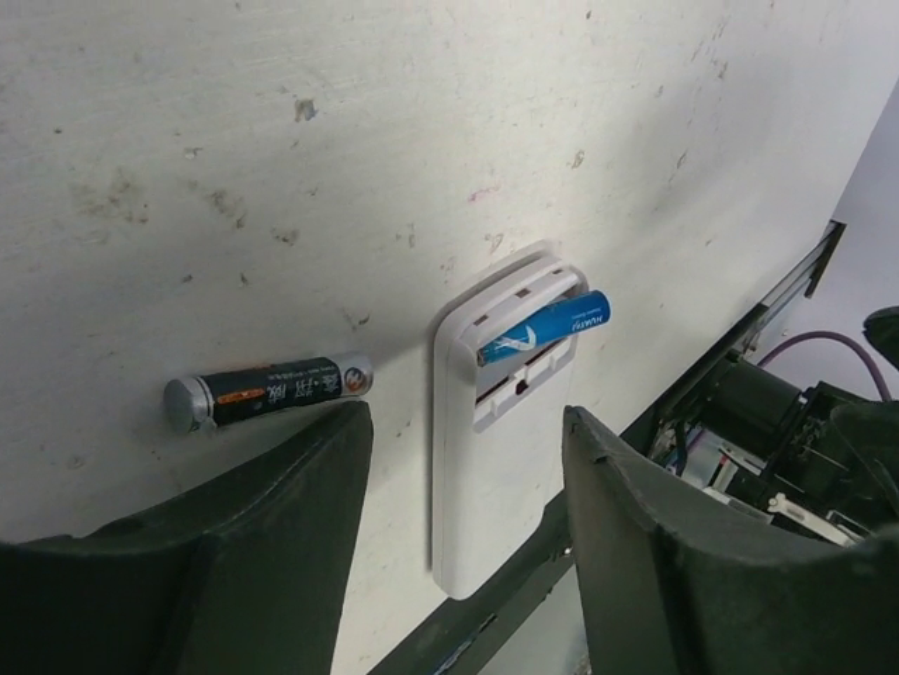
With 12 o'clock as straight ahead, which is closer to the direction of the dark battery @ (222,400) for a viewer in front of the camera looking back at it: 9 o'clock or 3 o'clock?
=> 3 o'clock
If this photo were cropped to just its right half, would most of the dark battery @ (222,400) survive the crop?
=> no
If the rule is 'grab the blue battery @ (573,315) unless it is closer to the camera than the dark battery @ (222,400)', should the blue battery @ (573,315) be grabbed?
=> yes
